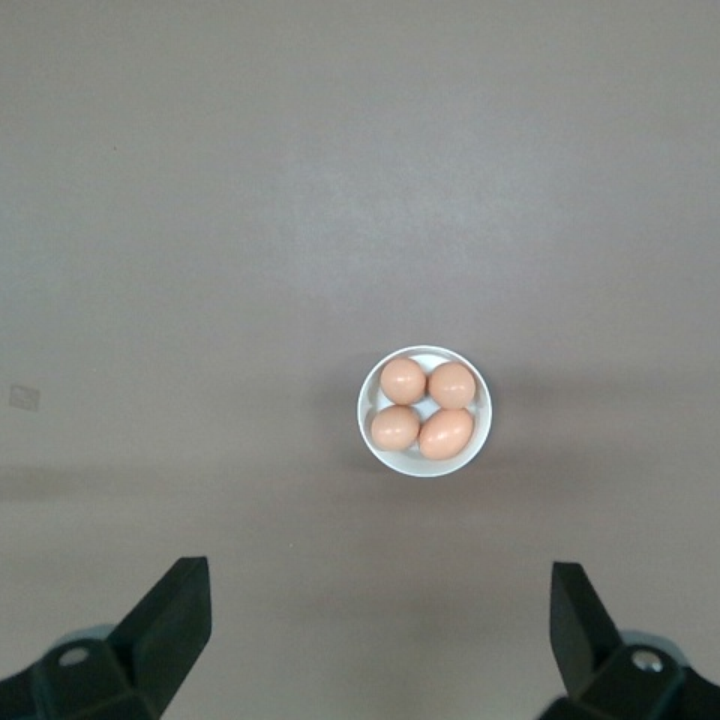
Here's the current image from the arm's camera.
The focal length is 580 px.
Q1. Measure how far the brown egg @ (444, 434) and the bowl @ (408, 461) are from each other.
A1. 43 mm

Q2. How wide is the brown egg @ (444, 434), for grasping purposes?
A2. 44 mm

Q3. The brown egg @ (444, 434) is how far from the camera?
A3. 516 mm

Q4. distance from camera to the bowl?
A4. 527 mm

